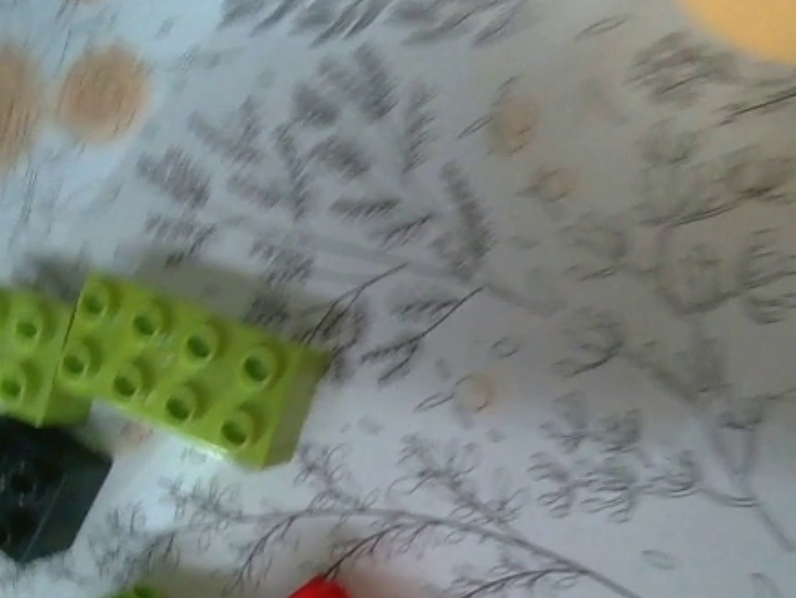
1. Please work out how wide the lime brick located at <201, 374> is. No need to be exact.
3 centimeters
2. What would a ruler say the lime brick located at <201, 374> is, lengthwise? No need to be exact.
7 centimeters
3. Checking: how far is the lime brick located at <201, 374> from my camera right now? No need to be exact.
18 centimeters
